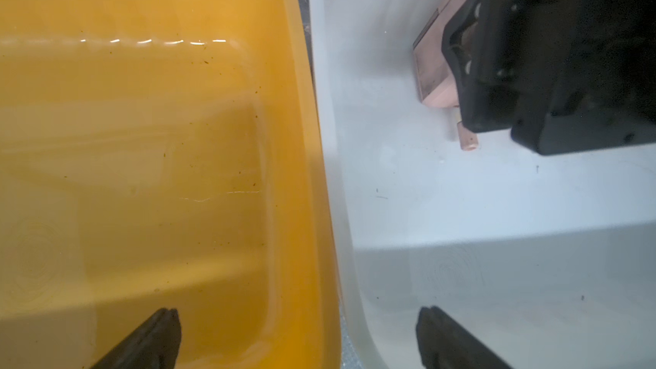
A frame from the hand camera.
If the yellow tray @ (129, 174) stays put, which way does the white bin @ (497, 233) go to reach it, right or left?
left
Which direction on screen, down or up, brings the yellow tray @ (129, 174) to the white bin @ (497, 233)?
down
